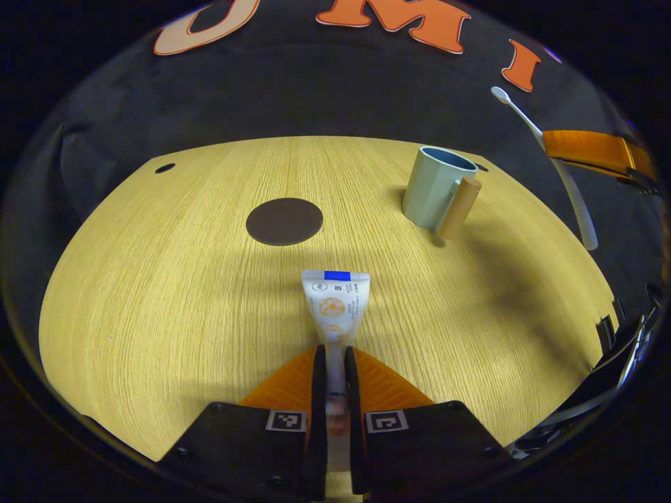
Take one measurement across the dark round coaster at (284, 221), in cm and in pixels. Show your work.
True size: about 8.9 cm
Opposite edges: (246, 225), (322, 217)
Size in pixels = sqrt((322 - 246)^2 + (225 - 217)^2) = 76 px
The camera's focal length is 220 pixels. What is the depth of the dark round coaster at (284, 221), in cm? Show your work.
Distance = focal length * true size / size in pixels = 220 * 8.9 / 76 = 25.8 cm
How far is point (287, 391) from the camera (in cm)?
8.8
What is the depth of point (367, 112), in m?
0.443
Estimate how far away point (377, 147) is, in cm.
45.5
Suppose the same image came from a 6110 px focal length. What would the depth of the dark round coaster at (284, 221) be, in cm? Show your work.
Distance = focal length * true size / size in pixels = 6110 * 8.9 / 76 = 715.5 cm
